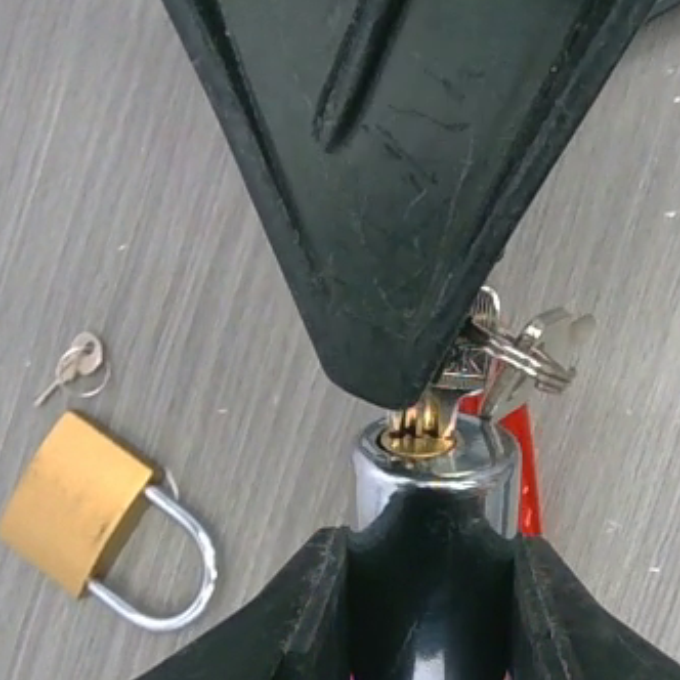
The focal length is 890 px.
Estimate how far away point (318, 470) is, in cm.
37.0
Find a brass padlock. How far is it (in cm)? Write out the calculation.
Position in the image: (87, 486)
Opposite edges: (27, 472), (210, 596)
Size in pixels = √((210 − 27)² + (596 − 472)²) = 221 px
Actual size ≈ 9.5 cm
Distance from the camera = focal length × actual size ÷ size in pixels = 890 × 9.5 ÷ 221 = 38.3 cm
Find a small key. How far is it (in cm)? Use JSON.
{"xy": [80, 361], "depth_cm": 39.4}
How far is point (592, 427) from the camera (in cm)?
34.5
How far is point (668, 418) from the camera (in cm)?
33.9
